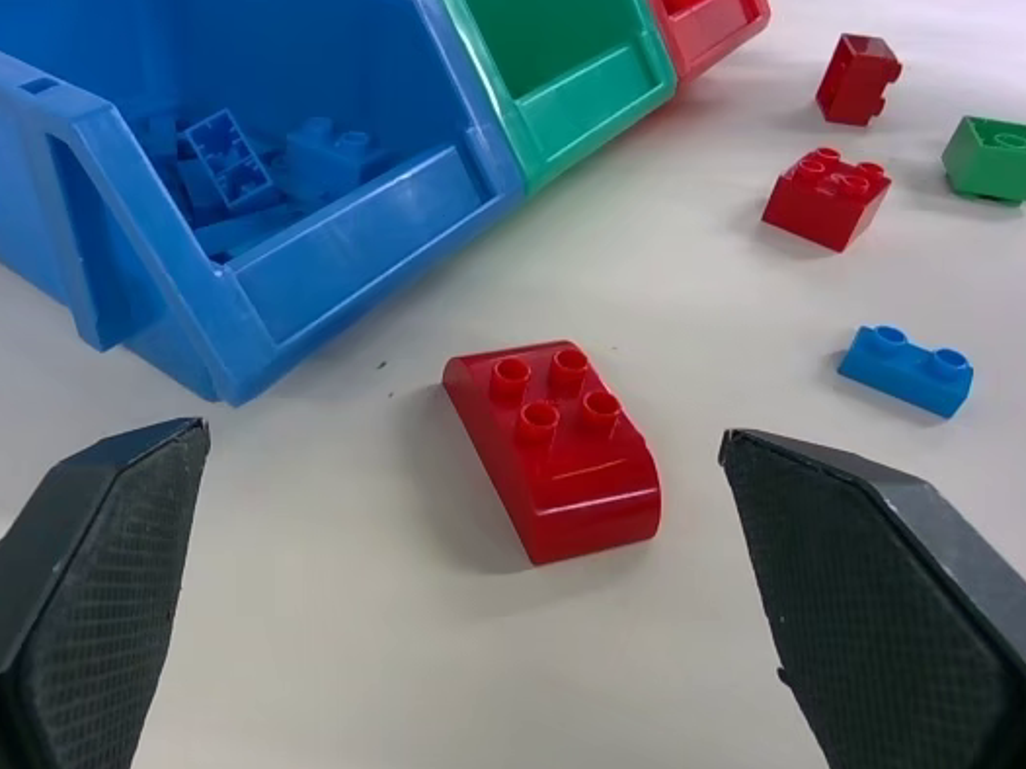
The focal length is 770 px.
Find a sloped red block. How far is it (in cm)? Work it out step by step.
Pixel: (554, 445)
Edges: (490, 478), (625, 412)
Apparent span = √((625 - 490)² + (478 - 412)²) = 150 px
True span ≈ 3.5 cm
Depth = focal length · true span / apparent span = 770 · 3.5 / 150 = 18.0 cm
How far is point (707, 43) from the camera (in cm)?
33.4
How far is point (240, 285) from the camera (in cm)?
17.6
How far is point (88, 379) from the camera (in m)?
0.209
